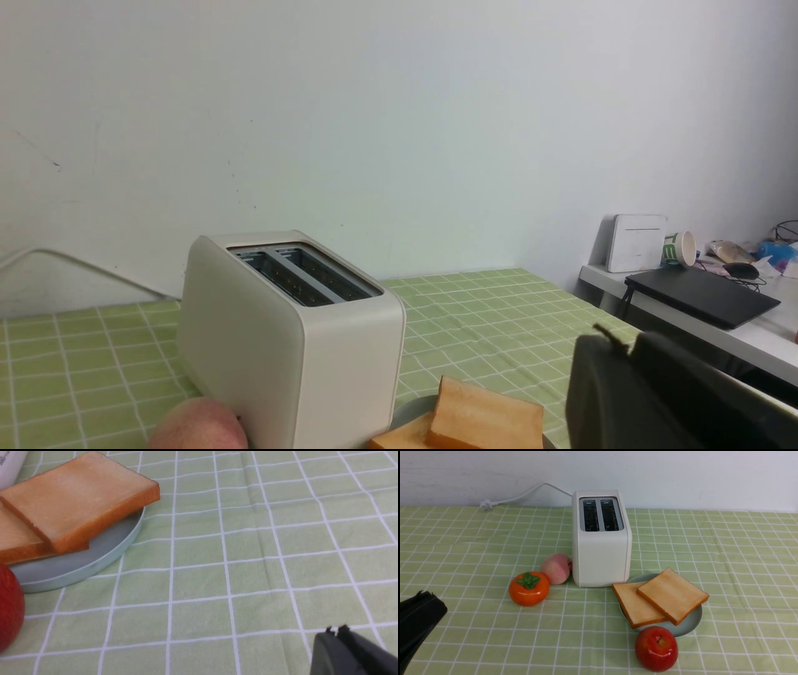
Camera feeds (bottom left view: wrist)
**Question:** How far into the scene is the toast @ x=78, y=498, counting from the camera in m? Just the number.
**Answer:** 0.350

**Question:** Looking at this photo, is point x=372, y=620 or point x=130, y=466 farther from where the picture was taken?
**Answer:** point x=130, y=466

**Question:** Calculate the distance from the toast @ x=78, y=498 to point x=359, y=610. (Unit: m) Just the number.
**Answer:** 0.264

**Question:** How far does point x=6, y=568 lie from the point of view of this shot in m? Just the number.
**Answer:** 0.268

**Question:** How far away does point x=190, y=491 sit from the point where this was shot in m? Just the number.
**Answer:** 0.410

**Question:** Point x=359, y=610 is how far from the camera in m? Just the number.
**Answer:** 0.263

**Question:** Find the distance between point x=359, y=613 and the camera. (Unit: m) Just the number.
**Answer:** 0.262

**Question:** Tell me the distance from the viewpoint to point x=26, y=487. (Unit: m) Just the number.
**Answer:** 0.372

